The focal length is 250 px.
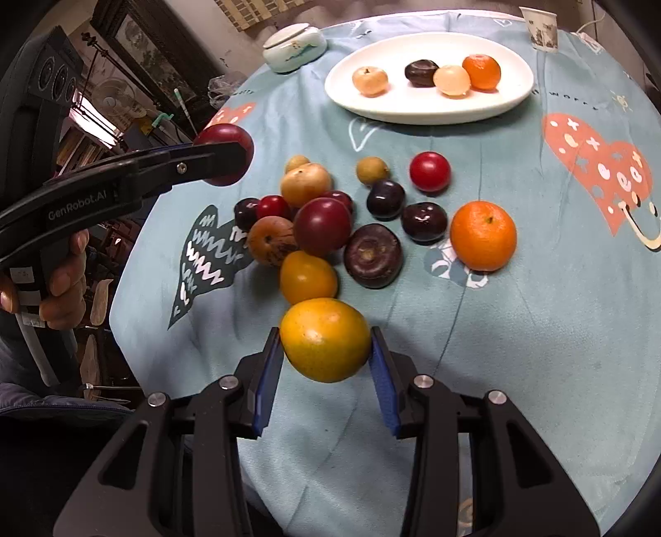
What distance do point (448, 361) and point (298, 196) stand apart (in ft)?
0.541

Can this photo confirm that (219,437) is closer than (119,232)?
Yes

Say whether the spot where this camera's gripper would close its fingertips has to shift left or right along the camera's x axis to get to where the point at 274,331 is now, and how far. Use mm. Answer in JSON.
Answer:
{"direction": "left", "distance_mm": 25}

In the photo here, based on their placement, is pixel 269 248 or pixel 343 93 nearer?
pixel 269 248

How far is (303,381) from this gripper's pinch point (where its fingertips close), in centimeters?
5.6

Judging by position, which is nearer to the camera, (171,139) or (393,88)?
(393,88)

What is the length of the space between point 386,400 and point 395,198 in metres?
0.138

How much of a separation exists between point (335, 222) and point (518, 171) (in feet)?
0.507

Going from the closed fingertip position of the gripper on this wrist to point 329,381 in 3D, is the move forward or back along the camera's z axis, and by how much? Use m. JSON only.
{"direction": "back", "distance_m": 0.027}

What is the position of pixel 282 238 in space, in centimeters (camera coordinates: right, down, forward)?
(-3.4, -2.4, 18.8)

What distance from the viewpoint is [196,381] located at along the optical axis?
0.650 feet

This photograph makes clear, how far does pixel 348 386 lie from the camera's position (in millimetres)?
150

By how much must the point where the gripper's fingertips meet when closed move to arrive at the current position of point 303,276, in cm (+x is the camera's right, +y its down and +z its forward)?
(-1.6, -3.2, 3.3)

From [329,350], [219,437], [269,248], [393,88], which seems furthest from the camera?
[393,88]

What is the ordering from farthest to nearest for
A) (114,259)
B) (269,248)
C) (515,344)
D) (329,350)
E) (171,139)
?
(114,259), (171,139), (269,248), (515,344), (329,350)

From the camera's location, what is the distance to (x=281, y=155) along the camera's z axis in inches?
10.76

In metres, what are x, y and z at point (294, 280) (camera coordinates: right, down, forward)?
(-0.021, 0.007, 0.164)

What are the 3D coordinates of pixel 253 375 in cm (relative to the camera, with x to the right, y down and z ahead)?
(-2.6, 3.7, 8.1)

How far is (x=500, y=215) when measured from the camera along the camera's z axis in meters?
0.120

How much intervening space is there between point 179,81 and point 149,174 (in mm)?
1718

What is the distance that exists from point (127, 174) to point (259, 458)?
195 mm

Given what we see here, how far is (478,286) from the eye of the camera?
0.464 ft

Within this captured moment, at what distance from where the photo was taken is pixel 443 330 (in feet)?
0.459

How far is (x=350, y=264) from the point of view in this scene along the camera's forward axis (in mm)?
167

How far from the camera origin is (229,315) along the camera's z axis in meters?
0.210

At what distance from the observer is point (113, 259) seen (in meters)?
2.156

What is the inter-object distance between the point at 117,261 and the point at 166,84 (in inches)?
81.48
